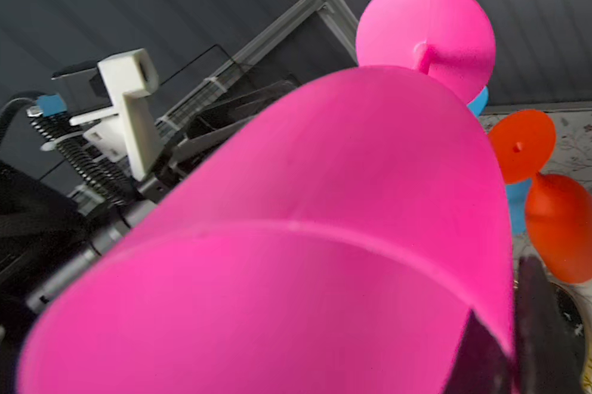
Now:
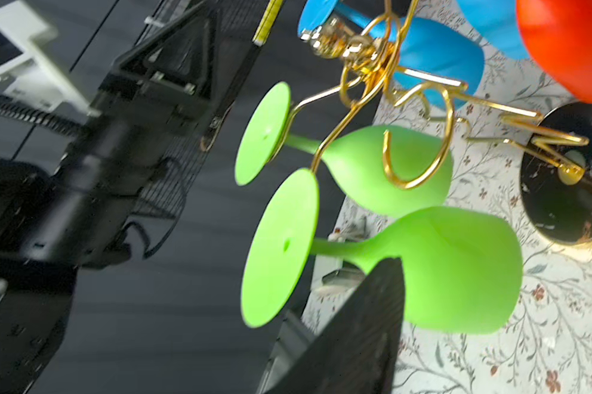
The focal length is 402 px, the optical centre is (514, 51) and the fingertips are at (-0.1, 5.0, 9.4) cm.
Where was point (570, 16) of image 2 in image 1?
[566, 214]
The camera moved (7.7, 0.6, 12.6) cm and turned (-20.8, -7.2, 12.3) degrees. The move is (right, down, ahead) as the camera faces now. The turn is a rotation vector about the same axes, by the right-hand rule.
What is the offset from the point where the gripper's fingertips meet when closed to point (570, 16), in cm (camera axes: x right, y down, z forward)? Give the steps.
Match in image 1: (566, 214)
Lens distortion: small
With the camera's turn undone = (566, 214) rotated by (20.8, 7.2, -12.3) degrees = (630, 44)
Parallax in x = 630 − 570 = 60 px
Pixels from centre = 630 − 514 = 116 px
Depth = (focal length × move right − pixels from centre × move ahead) / parallax = (402 × 7.7 − 116 × 12.6) / 60 = (3095.4 − 1461.6) / 60 = 1633.8 / 60 = 27.2 cm
Right of the camera = (x − centre x) × depth / focal length = (570 − 514) × 27.2 / 402 = 3.8 cm
Down from the camera = (y − centre y) × depth / focal length = (16 − 51) × 27.2 / 402 = -2.4 cm
Offset = (right, down, depth) − fingertips = (3.8, -2.4, 27.2) − (-0.1, 5.0, 9.4) = (3.9, -7.4, 17.8) cm
Between the fingers? no
